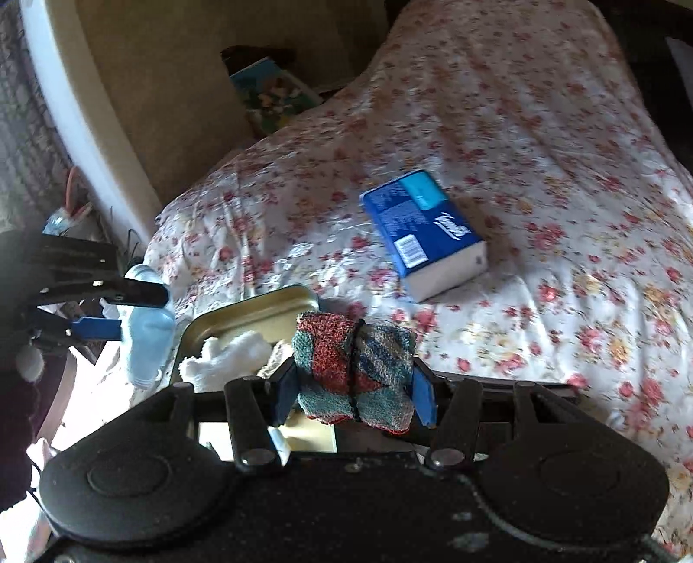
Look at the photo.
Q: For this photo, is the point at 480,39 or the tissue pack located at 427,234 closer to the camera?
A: the tissue pack located at 427,234
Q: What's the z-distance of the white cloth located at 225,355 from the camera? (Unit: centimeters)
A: 33.8 centimeters
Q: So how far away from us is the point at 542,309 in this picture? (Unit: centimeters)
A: 29.4 centimeters
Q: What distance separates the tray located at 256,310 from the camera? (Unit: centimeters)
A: 41.0 centimeters
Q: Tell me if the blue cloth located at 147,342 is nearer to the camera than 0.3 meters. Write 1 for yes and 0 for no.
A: 1
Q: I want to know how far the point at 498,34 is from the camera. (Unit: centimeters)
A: 63.4 centimeters
